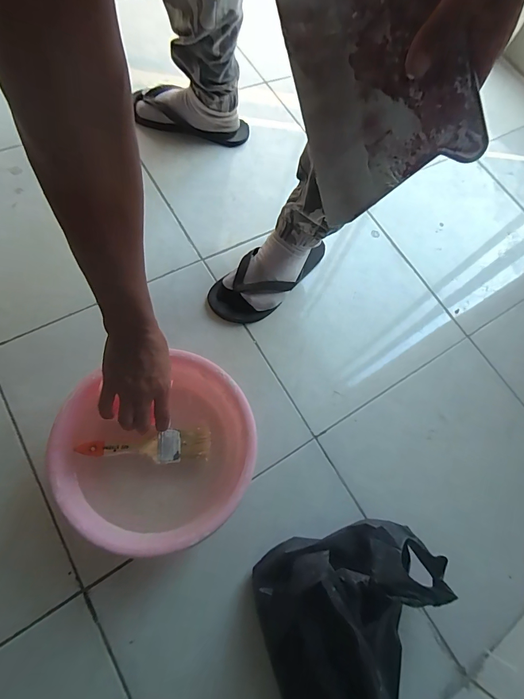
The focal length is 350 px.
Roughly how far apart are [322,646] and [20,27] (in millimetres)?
602

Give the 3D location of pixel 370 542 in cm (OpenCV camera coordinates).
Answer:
(15.0, 26.8, 49.2)

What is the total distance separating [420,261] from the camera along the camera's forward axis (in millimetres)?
790

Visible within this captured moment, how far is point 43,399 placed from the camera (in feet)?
1.885

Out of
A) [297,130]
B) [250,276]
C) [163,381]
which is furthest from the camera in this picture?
[297,130]

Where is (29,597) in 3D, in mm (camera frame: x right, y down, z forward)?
(-314, 335, 479)

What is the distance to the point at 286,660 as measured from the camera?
0.442 m

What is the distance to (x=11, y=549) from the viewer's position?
0.498m

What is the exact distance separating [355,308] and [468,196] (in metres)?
0.461

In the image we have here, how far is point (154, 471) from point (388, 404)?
16.70 inches

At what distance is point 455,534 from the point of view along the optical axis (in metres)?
0.600

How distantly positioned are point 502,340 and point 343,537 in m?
0.561

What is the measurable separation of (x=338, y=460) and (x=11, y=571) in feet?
1.658

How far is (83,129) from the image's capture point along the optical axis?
0.790 ft

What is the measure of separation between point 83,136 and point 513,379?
32.69 inches

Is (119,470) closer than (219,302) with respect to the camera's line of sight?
Yes

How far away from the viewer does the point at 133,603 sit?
0.497 metres

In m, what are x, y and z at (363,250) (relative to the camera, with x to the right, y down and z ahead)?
(0.226, -0.220, 0.790)

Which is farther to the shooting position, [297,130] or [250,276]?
[297,130]

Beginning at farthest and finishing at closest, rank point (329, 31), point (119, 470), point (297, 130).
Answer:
point (297, 130), point (119, 470), point (329, 31)

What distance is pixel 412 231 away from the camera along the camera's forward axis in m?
0.812

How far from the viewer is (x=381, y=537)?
1.624ft

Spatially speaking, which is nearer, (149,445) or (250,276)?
(149,445)
